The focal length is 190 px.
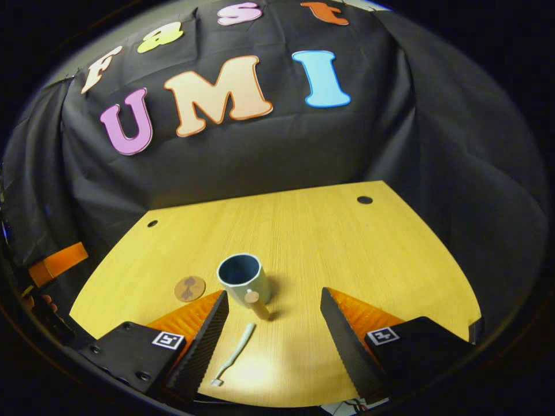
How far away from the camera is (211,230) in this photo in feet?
1.871

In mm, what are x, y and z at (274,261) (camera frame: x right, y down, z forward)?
(-7, 138, 407)

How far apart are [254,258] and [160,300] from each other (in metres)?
0.281

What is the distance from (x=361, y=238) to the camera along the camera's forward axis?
1.365ft

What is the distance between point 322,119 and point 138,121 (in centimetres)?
73.8

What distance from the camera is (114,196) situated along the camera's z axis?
66.4 centimetres

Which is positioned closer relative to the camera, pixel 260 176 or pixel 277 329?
pixel 277 329

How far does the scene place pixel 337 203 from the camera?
581mm

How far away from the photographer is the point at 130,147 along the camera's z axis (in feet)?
1.865

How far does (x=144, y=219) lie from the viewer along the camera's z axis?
0.736 metres

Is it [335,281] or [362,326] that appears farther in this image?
[335,281]

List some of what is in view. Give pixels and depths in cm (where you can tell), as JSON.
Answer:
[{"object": "coaster", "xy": [189, 289], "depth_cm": 35.4}, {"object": "desk", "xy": [365, 254], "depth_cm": 36.7}, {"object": "cup", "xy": [244, 278]}, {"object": "toothbrush", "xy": [235, 355]}]

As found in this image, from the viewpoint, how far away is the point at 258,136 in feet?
2.082

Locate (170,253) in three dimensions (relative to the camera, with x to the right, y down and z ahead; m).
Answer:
(-0.325, 0.156, 0.485)

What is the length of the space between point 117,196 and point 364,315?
1.051 m

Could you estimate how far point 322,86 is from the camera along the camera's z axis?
0.534 metres

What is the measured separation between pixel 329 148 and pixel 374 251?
47.1 cm
